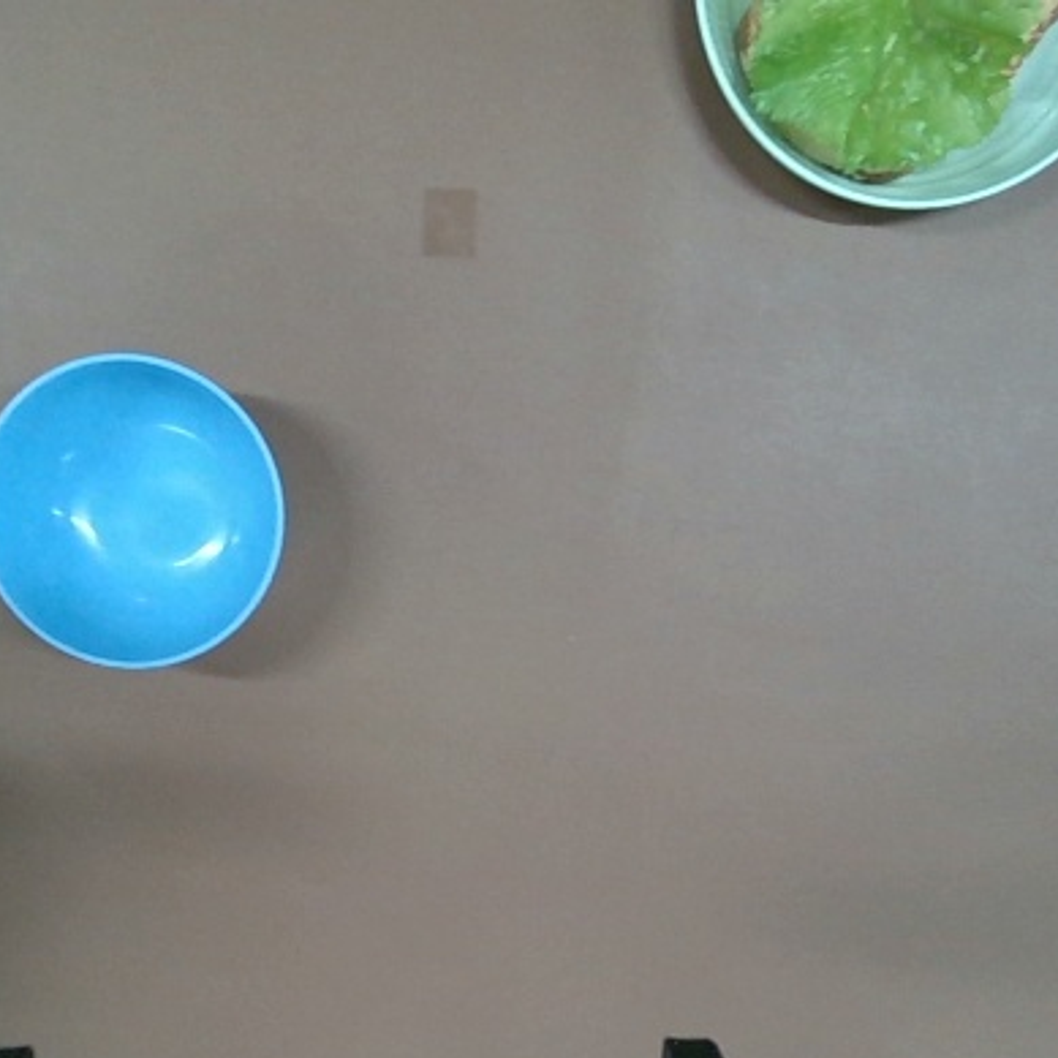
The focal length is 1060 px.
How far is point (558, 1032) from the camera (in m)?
0.551
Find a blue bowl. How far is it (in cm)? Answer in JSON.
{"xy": [126, 488], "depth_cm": 49.3}
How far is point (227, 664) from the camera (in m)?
0.520
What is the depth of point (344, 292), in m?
0.488
